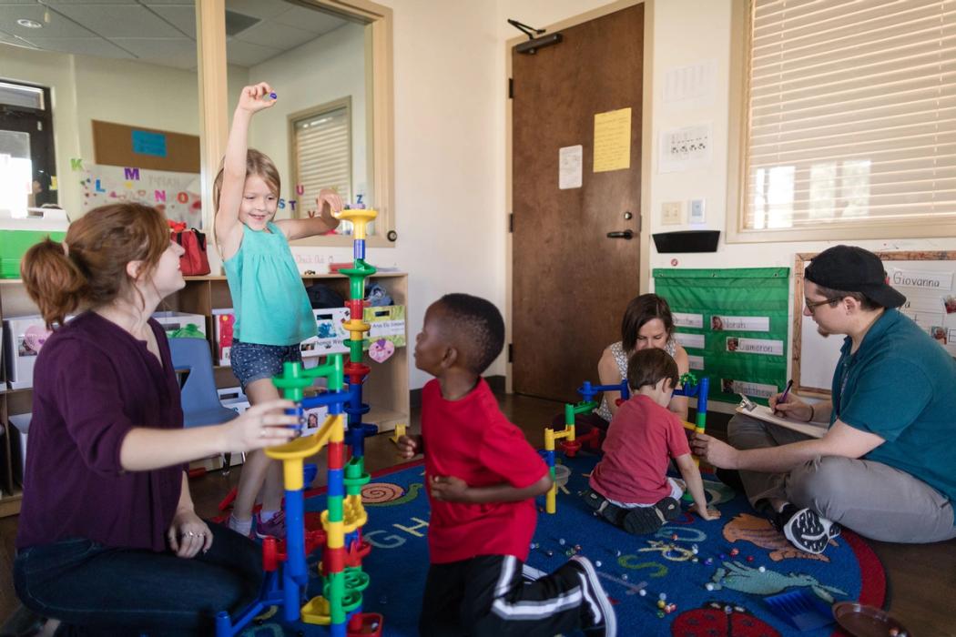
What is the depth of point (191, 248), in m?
2.867
